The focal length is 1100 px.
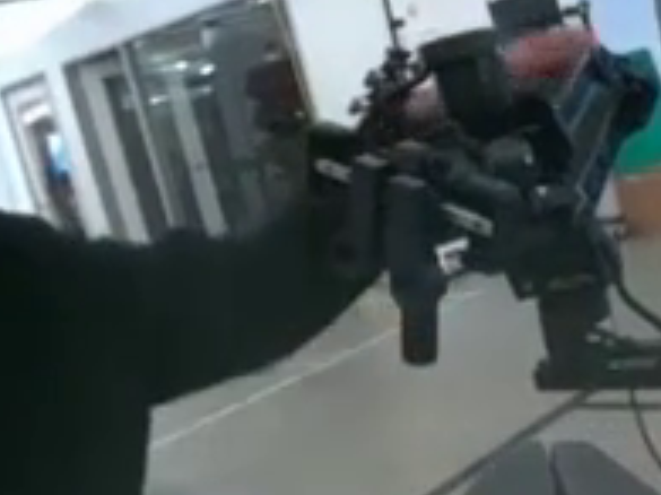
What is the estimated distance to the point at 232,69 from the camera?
5221 millimetres

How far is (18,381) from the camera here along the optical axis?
75.1 cm

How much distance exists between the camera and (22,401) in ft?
2.457

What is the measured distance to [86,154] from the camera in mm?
5175

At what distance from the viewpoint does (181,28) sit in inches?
204.89

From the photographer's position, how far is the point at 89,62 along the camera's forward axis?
16.921 ft
